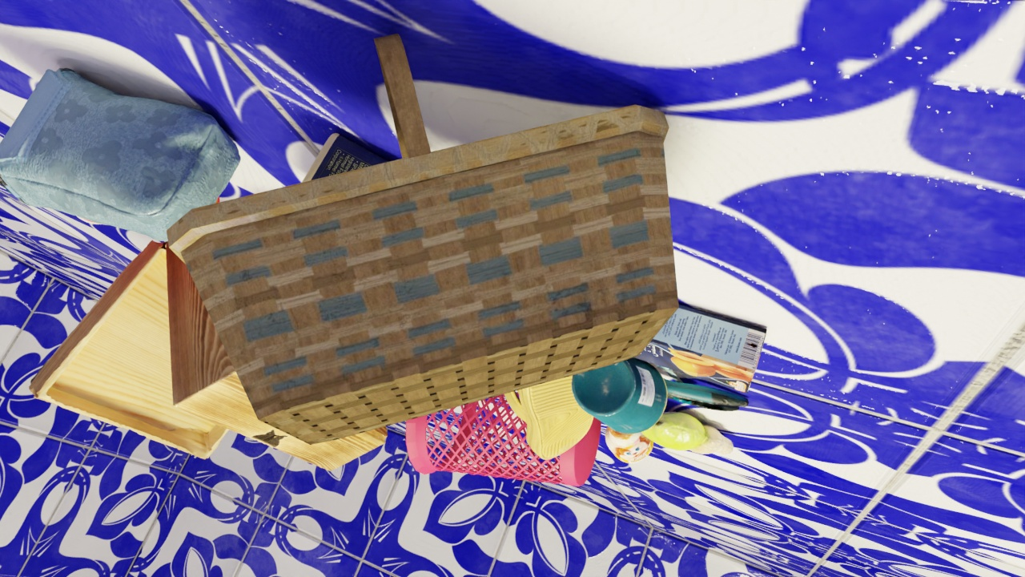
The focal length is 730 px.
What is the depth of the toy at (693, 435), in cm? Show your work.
Opposite edges: (642, 432), (733, 447)
Actual size ~ 11.4 cm
Size in the image = sqrt((733 - 642)**2 + (447 - 432)**2) = 92 px
Depth = focal length * actual size / size in the image = 730 * 11.4 / 92 = 90.5 cm
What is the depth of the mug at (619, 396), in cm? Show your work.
Opposite edges: (572, 392), (667, 392)
Actual size ~ 9.1 cm
Size in the image = 667 - 572 = 95 px
Depth = focal length * actual size / size in the image = 730 * 9.1 / 95 = 69.9 cm
